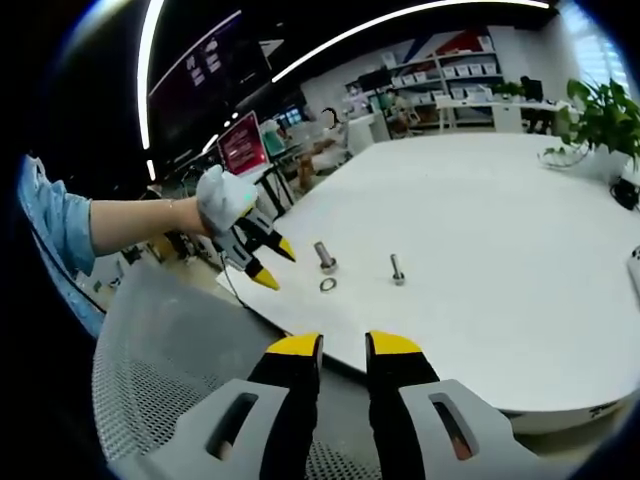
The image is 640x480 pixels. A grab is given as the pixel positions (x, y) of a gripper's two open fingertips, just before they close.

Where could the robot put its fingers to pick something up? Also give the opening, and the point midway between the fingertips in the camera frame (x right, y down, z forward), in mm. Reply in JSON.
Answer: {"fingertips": [[387, 273], [407, 271]], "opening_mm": 34, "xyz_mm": [105, 55, 341]}

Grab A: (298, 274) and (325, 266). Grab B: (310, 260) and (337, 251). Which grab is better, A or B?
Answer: B

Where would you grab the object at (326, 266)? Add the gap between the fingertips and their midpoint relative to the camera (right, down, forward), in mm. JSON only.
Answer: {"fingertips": [[311, 259], [337, 251]], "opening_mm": 57, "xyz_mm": [-21, 32, 426]}

